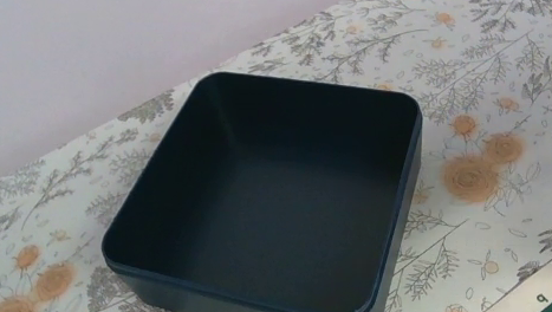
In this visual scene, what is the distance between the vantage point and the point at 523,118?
41.3 centimetres

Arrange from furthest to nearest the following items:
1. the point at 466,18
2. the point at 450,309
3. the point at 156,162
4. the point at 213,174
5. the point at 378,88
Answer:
the point at 466,18 > the point at 378,88 > the point at 213,174 > the point at 156,162 > the point at 450,309

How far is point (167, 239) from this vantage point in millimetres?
391

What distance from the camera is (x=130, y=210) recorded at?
0.36m

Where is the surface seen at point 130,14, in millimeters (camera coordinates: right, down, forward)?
(-126, -123, 475)

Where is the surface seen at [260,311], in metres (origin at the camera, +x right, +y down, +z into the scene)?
(-0.009, 0.092, 0.298)

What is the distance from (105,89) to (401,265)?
12.72 inches

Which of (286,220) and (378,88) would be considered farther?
(378,88)

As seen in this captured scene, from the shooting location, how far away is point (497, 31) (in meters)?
0.49

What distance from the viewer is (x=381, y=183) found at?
0.40m

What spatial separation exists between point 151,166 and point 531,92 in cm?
32.0

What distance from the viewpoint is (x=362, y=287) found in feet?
1.14

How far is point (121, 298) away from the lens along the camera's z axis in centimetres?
38.1

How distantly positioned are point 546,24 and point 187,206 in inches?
14.82

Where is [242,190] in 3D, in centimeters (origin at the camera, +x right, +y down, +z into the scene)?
(-2.6, 2.9, 42.4)

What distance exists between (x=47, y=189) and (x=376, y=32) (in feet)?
1.12

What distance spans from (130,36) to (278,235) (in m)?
0.23

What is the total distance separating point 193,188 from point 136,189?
62 mm

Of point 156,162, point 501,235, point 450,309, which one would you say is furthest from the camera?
point 156,162

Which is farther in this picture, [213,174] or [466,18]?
[466,18]

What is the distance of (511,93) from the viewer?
1.418ft

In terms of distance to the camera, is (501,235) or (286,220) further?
(286,220)

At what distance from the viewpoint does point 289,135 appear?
442 mm
